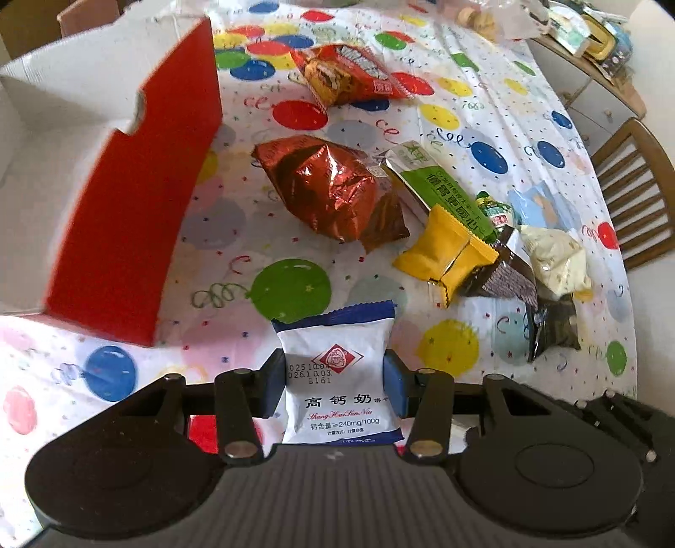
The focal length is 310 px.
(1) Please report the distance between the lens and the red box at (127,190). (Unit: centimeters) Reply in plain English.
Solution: That's 12.7 centimetres.
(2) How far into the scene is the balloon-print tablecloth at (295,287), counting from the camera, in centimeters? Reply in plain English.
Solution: Around 20.4 centimetres.
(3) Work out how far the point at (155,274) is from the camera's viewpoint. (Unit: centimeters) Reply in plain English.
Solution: Approximately 17.5 centimetres.
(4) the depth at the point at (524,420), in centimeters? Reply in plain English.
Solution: It's roughly 6.3 centimetres from the lens.
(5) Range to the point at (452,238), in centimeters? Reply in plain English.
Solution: That's 19.9 centimetres.
